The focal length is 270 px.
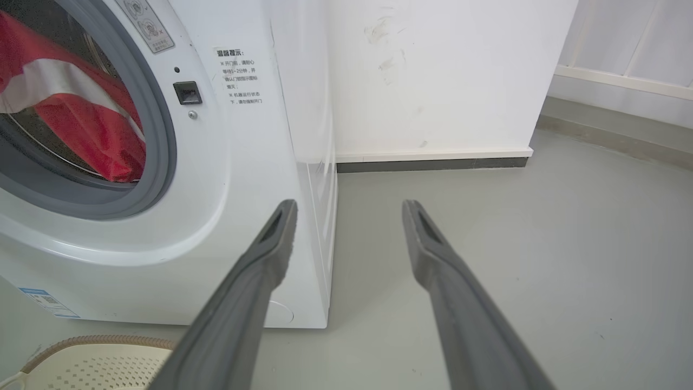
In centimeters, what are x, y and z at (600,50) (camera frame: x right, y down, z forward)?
(107.8, -60.0, 106.3)

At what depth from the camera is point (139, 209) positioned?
0.36 meters

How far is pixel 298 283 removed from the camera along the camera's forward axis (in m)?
0.43

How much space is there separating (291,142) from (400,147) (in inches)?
28.45

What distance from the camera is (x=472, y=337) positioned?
0.06 meters

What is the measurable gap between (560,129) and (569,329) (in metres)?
1.00

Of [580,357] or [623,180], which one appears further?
[623,180]

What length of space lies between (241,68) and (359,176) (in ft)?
2.53

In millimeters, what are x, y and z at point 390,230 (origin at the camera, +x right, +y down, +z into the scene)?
(132, 108, 763)

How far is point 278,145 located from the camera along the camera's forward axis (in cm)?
27.3

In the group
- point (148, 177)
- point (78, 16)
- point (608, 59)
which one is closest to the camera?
point (78, 16)

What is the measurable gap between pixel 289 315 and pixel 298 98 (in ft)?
1.27

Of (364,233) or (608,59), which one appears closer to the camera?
(364,233)

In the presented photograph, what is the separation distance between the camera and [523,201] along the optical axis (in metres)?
0.83

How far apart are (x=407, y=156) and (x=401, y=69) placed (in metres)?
0.29

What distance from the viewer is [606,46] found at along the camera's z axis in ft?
3.43

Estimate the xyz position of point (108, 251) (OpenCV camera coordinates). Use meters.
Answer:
(-0.379, 0.095, 0.415)

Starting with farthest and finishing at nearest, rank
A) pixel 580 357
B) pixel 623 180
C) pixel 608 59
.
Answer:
pixel 608 59 > pixel 623 180 > pixel 580 357

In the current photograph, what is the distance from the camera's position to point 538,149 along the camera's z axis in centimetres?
106.2

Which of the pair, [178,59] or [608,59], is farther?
[608,59]

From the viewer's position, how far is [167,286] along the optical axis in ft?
1.45

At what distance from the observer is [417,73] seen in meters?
0.80

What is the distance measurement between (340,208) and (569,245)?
63.3cm
